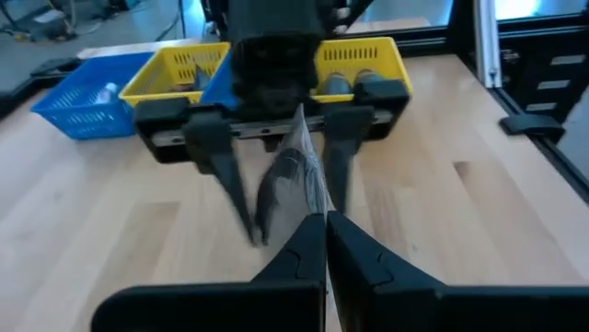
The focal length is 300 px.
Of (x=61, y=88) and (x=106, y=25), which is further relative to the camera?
(x=106, y=25)

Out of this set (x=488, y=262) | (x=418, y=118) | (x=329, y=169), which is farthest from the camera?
(x=418, y=118)

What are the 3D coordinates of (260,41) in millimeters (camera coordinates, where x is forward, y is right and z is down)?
(160, -19, -69)

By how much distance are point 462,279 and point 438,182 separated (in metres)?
0.098

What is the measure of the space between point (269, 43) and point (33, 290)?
0.277 metres

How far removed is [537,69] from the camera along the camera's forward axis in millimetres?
472

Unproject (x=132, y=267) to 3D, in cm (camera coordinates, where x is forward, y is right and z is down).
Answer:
(25.1, -14.0, 8.4)

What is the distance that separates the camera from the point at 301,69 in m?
0.198

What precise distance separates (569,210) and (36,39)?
506.0cm

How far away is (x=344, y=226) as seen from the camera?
0.092 metres

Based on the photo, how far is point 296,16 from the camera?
0.158m

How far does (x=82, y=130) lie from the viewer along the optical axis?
0.377m

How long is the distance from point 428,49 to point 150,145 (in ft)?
1.462

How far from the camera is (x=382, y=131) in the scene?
23.7 centimetres

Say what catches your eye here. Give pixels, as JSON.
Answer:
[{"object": "jar", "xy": [287, 188]}]

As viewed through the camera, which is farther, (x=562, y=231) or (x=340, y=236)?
(x=562, y=231)

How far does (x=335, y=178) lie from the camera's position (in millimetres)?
183

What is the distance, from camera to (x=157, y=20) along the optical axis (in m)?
3.680
